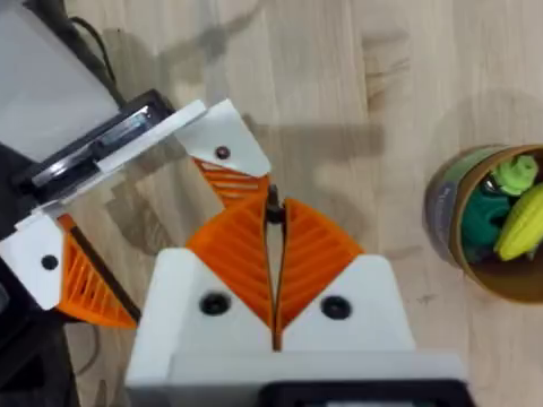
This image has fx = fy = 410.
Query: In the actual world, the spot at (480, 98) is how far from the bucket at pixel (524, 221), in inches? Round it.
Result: 5 in
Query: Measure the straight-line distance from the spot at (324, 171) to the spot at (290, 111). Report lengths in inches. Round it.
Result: 3 in
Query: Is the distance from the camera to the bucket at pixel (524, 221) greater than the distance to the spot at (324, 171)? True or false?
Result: false
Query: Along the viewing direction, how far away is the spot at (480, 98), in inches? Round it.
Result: 17 in
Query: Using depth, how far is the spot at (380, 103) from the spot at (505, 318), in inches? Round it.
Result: 11 in
